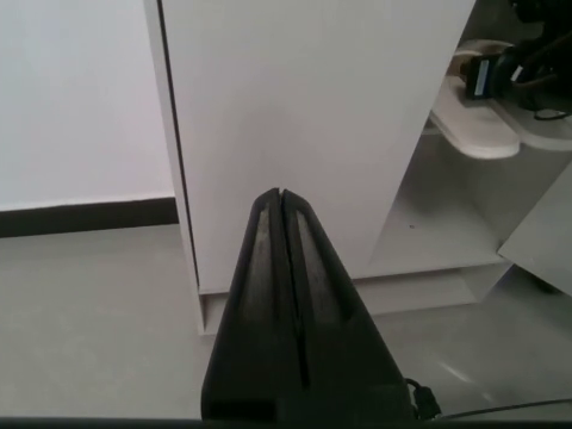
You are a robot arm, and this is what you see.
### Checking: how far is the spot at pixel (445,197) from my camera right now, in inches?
approximately 26 in

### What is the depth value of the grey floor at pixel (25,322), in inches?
approximately 23 in

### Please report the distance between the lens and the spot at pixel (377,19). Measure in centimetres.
approximately 29 cm

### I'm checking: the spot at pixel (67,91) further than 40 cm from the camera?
yes

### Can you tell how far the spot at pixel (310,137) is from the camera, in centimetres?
approximately 36 cm

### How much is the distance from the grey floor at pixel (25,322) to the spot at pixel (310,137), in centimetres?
approximately 55 cm

